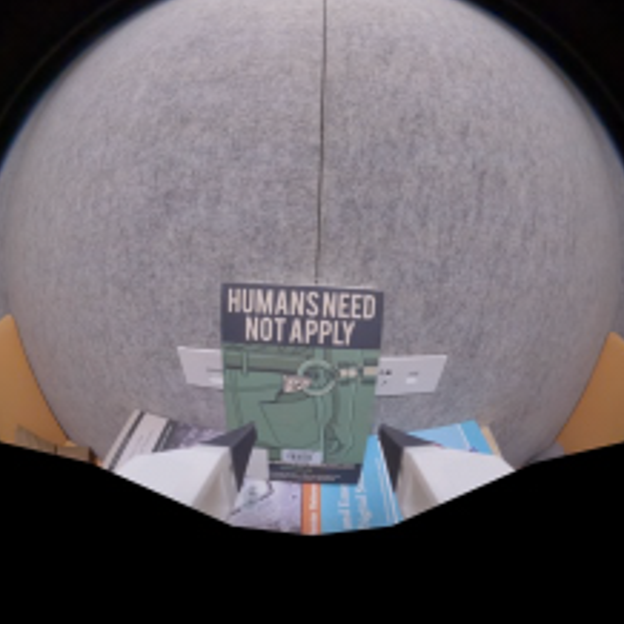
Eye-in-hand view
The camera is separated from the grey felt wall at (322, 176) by 18 centimeters.
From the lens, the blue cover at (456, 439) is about 26 centimeters away.
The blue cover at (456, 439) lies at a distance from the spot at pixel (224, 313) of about 33 centimeters.
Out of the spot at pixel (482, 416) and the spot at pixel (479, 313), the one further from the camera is the spot at pixel (482, 416).
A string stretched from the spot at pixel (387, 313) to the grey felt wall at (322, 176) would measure 14 centimeters.
